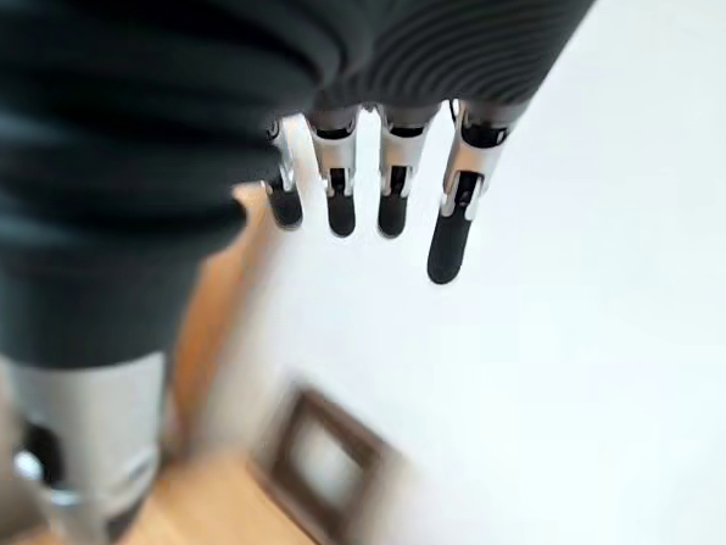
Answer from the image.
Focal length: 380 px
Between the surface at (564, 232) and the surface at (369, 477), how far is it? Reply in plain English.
About 0.53 m, straight-line.
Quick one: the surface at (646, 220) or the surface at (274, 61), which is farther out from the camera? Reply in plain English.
the surface at (646, 220)
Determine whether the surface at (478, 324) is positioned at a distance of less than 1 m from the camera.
yes
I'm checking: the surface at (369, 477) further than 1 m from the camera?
no
